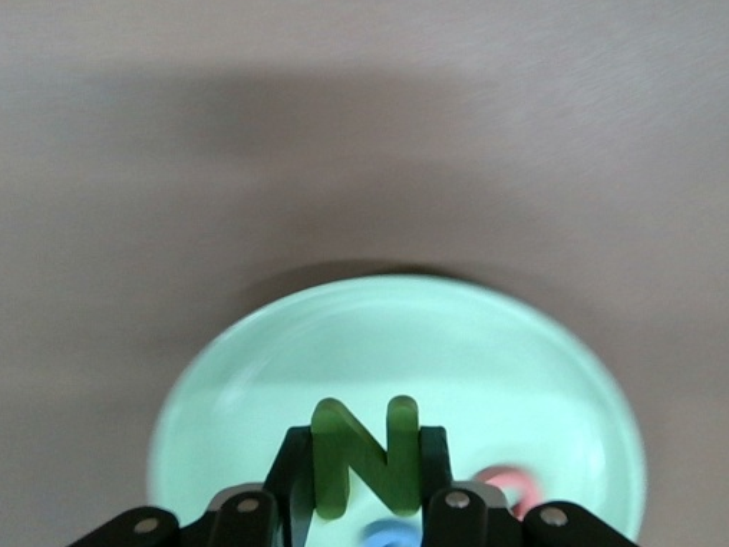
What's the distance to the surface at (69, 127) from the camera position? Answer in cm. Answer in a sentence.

Measured from the camera, the surface at (69, 127) is 21.8 cm away.

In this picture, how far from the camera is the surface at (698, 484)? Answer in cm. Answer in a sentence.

The surface at (698, 484) is at a depth of 24.2 cm.

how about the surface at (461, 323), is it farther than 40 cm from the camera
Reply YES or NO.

NO

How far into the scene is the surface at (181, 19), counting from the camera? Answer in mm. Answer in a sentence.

From the viewpoint of this photo, the surface at (181, 19) is 202 mm away.

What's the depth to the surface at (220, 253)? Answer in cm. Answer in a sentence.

In camera coordinates, the surface at (220, 253) has a depth of 22.8 cm.

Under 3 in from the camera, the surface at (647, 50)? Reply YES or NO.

NO

